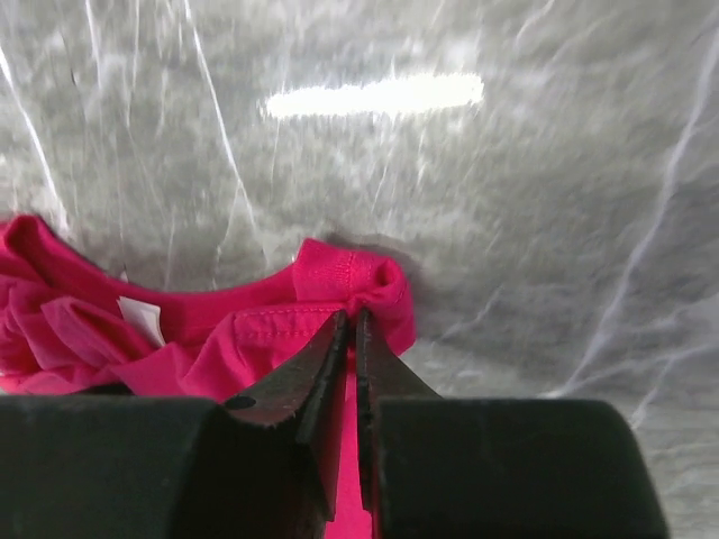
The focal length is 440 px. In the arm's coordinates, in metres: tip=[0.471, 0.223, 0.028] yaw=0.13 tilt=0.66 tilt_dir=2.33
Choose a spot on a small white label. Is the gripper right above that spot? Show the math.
Small white label: pixel (140, 314)
Where the gripper would land: (352, 322)
Gap right in the picture ≈ -0.108 m
Gap up in the picture ≈ -0.020 m
Picture right, in the arm's axes = (cos(yaw), sin(yaw)) = (cos(0.13), sin(0.13)) = (0.992, 0.130)
Picture up, in the arm's axes = (-sin(yaw), cos(yaw)) = (-0.130, 0.992)
Move = gap right × picture right + gap up × picture up = -0.108 × (0.992, 0.130) + (-0.020) × (-0.130, 0.992) = (-0.105, -0.034) m
New position = tip + move = (0.471, 0.223) + (-0.105, -0.034) = (0.366, 0.189) m
Distance to move = √((-0.105)² + (-0.034)²) = 0.110 m
Lined up (within 0.02 m)? 0.110 ≥ 0.02, so no
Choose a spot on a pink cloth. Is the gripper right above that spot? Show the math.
Pink cloth: pixel (69, 341)
Where the gripper would land: (352, 322)
Gap right in the picture ≈ -0.147 m
Gap up in the picture ≈ -0.037 m
Picture right, in the arm's axes = (cos(yaw), sin(yaw)) = (cos(0.13), sin(0.13)) = (0.992, 0.130)
Picture up, in the arm's axes = (-sin(yaw), cos(yaw)) = (-0.130, 0.992)
Move = gap right × picture right + gap up × picture up = -0.147 × (0.992, 0.130) + (-0.037) × (-0.130, 0.992) = (-0.141, -0.056) m
New position = tip + move = (0.471, 0.223) + (-0.141, -0.056) = (0.330, 0.167) m
Distance to move = √((-0.141)² + (-0.056)²) = 0.152 m
Lined up (within 0.02 m)? 0.152 ≥ 0.02, so no
